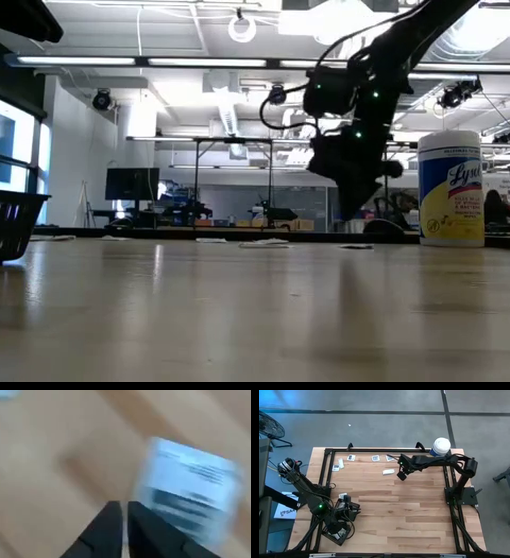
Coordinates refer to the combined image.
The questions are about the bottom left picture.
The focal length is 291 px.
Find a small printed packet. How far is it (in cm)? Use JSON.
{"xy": [188, 490], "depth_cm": 15.5}
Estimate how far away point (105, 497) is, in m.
0.150
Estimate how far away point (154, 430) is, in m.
0.154
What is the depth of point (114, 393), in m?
0.152
